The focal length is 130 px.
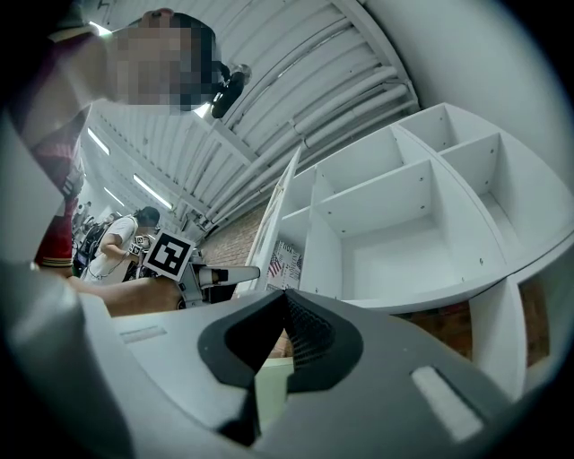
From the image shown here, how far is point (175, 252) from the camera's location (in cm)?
16.1

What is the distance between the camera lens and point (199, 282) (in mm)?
185

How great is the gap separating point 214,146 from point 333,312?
7.335 feet

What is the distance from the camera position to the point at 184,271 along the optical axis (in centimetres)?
16.0

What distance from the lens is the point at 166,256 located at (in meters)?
0.15

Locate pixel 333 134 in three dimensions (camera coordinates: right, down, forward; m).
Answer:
(0.393, -0.795, 1.019)

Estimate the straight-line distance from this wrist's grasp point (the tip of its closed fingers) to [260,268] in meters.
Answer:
0.18

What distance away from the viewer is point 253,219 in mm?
1713

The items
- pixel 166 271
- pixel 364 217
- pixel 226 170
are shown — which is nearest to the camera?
pixel 166 271

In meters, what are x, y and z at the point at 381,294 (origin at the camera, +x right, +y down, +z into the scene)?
(0.307, 0.225, 0.366)

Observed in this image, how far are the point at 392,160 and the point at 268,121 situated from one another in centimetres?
139.6

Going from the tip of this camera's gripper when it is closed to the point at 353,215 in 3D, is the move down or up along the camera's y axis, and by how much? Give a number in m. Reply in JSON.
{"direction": "up", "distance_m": 0.091}

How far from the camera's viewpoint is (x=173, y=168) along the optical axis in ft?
6.67

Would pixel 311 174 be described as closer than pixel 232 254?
Yes

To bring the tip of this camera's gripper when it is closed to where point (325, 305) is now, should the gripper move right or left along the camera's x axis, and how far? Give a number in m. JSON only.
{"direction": "right", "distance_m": 0.031}

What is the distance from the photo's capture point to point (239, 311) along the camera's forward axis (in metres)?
0.07

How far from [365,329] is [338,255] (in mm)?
497

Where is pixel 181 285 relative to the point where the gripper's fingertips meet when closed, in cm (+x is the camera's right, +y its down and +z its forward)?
(-14.4, 3.1, 4.7)

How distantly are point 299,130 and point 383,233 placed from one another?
1062 mm

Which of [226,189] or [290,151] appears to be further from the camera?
[226,189]

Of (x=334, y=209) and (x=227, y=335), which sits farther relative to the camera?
(x=334, y=209)

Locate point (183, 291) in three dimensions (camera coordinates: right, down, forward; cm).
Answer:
(-14.9, 9.4, 15.3)

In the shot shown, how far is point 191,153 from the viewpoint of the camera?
1755 millimetres

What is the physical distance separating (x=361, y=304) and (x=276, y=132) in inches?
69.11

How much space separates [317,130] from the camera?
3.447 feet

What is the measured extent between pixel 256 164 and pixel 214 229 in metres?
2.38

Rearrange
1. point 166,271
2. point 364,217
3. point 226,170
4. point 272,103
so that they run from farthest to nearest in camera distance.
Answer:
point 226,170 > point 272,103 > point 364,217 > point 166,271
